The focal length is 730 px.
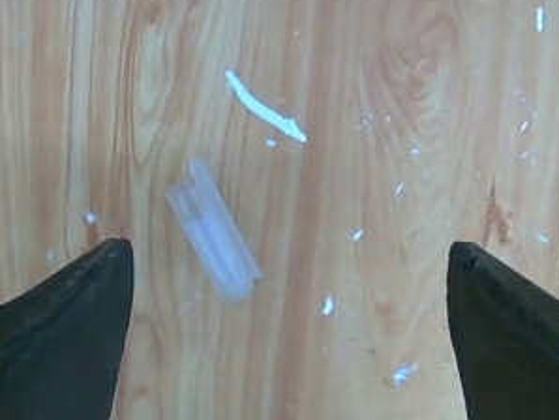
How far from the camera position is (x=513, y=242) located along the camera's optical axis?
0.894 ft

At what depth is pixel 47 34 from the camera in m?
0.198

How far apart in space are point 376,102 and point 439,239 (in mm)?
57

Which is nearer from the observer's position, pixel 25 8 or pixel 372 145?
pixel 25 8

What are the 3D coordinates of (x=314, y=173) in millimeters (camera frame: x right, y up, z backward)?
(11, 12, -237)

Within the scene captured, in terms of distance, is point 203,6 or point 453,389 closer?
point 203,6

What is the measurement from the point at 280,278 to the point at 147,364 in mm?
50

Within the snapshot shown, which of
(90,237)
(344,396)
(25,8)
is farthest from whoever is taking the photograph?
(344,396)

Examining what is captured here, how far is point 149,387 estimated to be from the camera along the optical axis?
0.235m

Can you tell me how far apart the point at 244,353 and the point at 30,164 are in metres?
0.092

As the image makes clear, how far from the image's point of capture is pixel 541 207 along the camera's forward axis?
0.273 m

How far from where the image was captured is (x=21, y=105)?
20.1cm

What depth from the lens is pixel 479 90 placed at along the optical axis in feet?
0.824

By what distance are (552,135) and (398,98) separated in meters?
0.068

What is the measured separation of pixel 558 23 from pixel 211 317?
0.523 feet

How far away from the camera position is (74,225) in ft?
0.703

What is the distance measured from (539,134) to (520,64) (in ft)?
0.091

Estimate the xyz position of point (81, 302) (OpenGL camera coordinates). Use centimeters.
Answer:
(-3.1, -1.4, -11.6)

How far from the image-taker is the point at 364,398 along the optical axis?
266mm

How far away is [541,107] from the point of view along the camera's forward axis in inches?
10.31

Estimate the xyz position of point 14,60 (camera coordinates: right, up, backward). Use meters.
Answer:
(-0.072, 0.041, -0.197)

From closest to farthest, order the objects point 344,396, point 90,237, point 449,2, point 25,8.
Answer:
1. point 25,8
2. point 90,237
3. point 449,2
4. point 344,396

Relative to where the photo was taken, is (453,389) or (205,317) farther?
(453,389)
